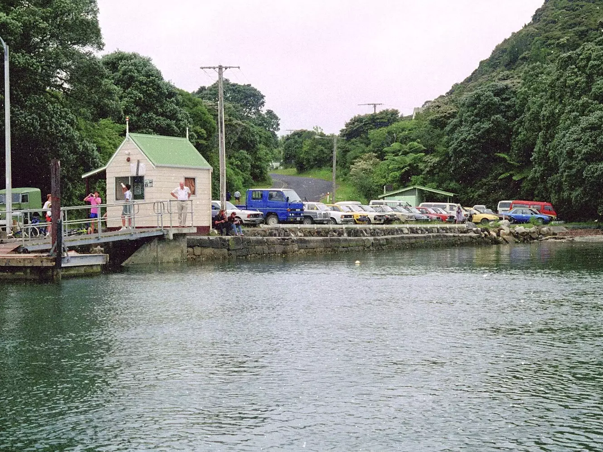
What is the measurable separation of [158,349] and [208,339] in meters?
1.15

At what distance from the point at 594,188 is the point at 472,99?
820 inches

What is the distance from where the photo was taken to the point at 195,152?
33.1 m

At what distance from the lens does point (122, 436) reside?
8.27m

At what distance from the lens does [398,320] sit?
1569cm

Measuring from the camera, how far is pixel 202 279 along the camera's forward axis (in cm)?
2440

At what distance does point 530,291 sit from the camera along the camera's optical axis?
67.9 feet

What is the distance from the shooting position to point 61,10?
124 ft

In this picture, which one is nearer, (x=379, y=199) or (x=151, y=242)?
(x=151, y=242)

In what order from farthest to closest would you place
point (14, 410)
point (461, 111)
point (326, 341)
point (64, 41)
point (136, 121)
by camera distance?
point (461, 111), point (136, 121), point (64, 41), point (326, 341), point (14, 410)

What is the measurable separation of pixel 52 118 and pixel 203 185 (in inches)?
421

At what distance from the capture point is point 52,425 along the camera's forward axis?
8.67m

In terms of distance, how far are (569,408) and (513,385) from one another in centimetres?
110

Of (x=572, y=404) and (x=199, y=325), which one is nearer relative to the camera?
(x=572, y=404)

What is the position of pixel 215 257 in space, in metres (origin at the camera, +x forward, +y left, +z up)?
(32.89, 3.76, -1.40)

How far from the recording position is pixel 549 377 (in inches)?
424

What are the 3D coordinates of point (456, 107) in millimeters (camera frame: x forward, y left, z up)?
(75841, -15603, 11965)

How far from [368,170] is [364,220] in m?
28.9

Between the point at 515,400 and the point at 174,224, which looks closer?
the point at 515,400

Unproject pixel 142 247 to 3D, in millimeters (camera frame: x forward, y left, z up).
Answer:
(30573, 6490, -864)

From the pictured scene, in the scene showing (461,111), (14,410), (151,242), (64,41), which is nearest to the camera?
(14,410)

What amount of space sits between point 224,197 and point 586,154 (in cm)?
2371

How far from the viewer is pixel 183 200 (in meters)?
30.6
